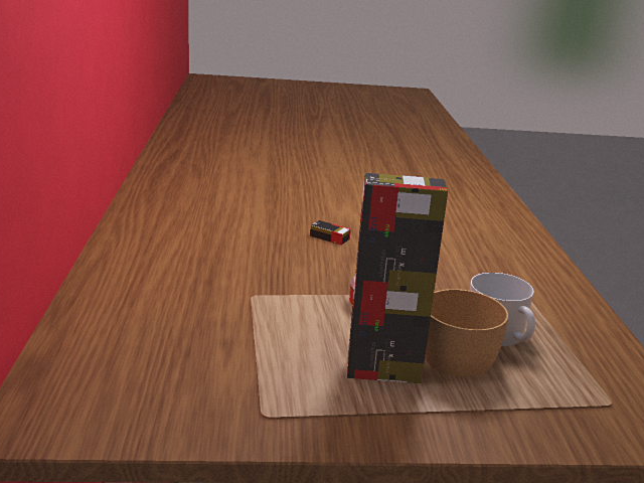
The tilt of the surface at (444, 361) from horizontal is 77°.
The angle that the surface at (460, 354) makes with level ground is 84°.
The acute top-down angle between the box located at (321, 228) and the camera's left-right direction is 30°.
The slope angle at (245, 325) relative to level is 0°.
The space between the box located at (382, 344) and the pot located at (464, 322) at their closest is 4 mm.
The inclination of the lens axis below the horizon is 23°.
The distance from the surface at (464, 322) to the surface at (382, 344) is 158 mm.
